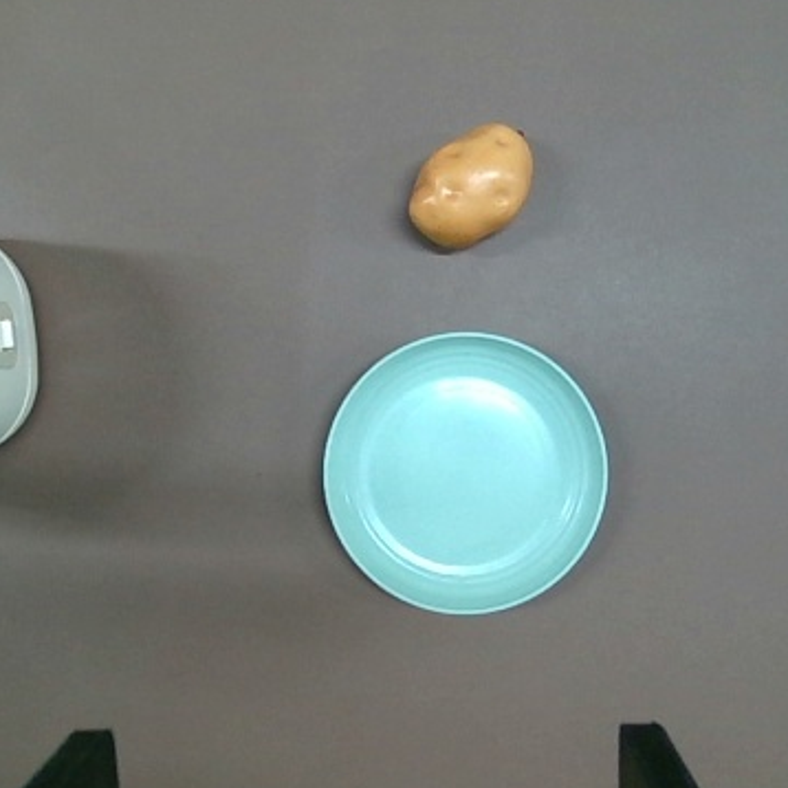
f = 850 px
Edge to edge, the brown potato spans 87 mm.
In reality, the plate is 198 mm wide.
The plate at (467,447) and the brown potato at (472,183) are 183 mm apart.
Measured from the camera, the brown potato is 551 mm away.
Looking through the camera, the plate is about 609 mm away.
